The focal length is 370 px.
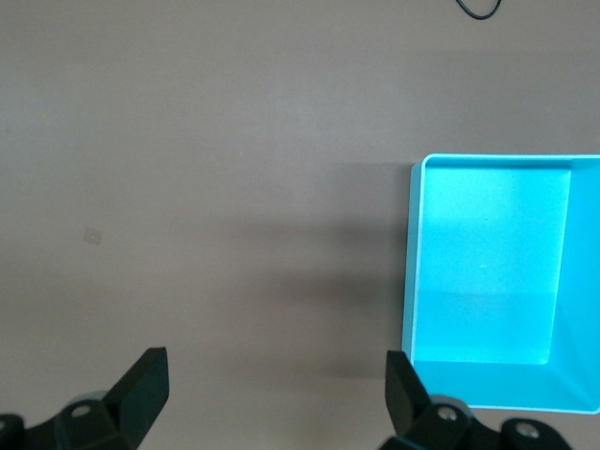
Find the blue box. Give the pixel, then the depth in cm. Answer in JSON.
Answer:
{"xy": [414, 281], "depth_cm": 47.8}

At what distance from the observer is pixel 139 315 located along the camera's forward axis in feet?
1.95

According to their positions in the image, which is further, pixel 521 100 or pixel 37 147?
pixel 37 147

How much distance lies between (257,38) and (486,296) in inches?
19.71

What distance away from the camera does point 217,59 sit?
52.3cm

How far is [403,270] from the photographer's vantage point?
0.55 meters

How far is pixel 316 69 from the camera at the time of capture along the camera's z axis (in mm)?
515

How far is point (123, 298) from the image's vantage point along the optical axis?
59.0 cm

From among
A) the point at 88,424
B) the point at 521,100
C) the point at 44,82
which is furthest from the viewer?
the point at 44,82

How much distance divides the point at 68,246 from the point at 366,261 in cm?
46.4

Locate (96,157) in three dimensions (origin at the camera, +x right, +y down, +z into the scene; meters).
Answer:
(-0.306, -0.101, 0.559)

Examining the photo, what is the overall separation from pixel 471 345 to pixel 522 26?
46.0 centimetres

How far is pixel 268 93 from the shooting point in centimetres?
52.5

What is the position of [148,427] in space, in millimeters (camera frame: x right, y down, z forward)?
(-55, 73, 134)

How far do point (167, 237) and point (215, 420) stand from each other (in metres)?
0.31

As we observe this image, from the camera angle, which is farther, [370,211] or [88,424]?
[370,211]

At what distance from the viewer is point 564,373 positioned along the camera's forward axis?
536 millimetres

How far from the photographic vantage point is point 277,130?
0.53 meters
